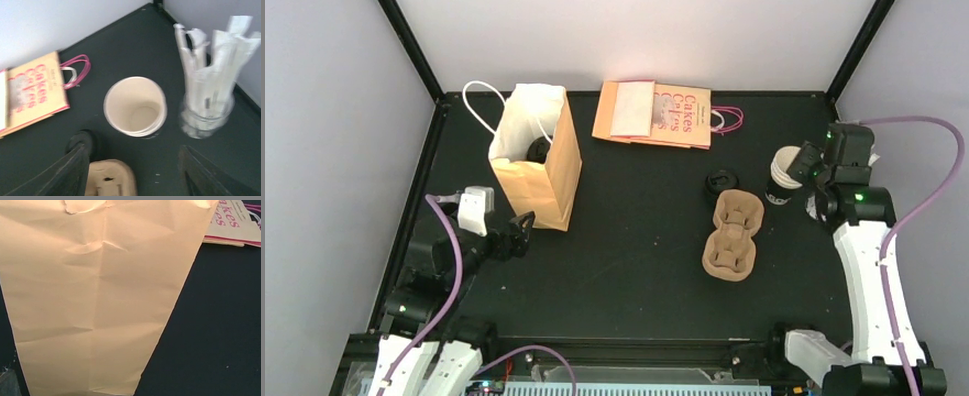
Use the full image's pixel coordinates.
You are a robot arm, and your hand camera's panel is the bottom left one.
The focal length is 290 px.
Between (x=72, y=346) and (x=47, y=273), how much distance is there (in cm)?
8.0

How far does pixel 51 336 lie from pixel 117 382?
107 millimetres

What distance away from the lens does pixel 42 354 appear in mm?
228

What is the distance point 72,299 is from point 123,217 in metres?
0.07

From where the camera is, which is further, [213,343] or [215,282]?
[215,282]

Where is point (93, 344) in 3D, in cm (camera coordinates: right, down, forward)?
(-2.8, 3.6, 22.7)

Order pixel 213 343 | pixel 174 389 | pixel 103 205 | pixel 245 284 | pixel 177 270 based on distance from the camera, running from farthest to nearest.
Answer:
pixel 245 284 → pixel 213 343 → pixel 174 389 → pixel 177 270 → pixel 103 205

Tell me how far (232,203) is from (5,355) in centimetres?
56.2

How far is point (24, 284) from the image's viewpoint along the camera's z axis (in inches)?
6.56

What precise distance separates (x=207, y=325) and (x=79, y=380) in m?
0.23

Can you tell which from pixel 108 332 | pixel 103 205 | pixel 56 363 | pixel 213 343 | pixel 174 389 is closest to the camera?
pixel 103 205

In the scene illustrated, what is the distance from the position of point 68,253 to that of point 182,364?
27.3 cm

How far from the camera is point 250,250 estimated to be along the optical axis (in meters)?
0.58

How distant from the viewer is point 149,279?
0.18 meters

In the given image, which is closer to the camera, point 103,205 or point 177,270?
point 103,205

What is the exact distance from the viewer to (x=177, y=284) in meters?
0.18

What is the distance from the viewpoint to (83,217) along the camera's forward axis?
0.455ft

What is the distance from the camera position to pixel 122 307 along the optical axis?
198 mm

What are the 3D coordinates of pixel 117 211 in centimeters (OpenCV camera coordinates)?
(-0.6, -4.2, 13.9)

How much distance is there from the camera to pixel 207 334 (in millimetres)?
421

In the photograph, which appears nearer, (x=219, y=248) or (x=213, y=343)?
(x=213, y=343)

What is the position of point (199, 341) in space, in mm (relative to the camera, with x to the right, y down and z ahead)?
(99, 62, 411)

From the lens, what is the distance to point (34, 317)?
190 millimetres
